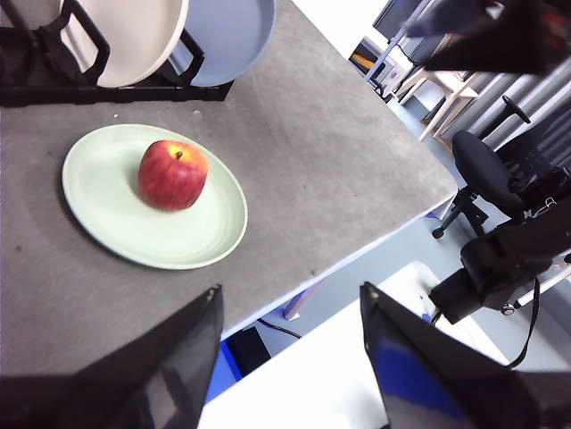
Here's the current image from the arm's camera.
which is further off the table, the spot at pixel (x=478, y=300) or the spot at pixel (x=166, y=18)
The spot at pixel (x=166, y=18).

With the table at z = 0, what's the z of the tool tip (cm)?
26.3cm.

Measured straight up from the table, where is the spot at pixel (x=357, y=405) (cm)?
0.0cm.

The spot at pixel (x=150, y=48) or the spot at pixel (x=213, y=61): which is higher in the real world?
The spot at pixel (x=150, y=48).

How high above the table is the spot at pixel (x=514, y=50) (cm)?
33.3cm.

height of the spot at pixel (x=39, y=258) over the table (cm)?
0.0cm.

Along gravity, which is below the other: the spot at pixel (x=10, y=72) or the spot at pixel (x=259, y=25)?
The spot at pixel (x=10, y=72).

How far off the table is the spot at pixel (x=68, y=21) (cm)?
4.4cm.

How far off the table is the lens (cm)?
35.6cm.

